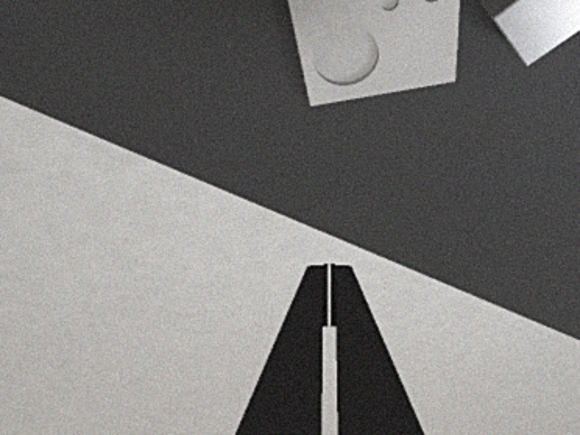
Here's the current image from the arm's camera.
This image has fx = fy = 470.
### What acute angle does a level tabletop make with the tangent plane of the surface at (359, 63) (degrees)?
0 degrees.

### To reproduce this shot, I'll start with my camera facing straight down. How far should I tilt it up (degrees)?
49 degrees.

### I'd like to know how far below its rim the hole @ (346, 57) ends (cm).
0.4 cm.

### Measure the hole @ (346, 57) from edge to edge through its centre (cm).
3.8 cm.

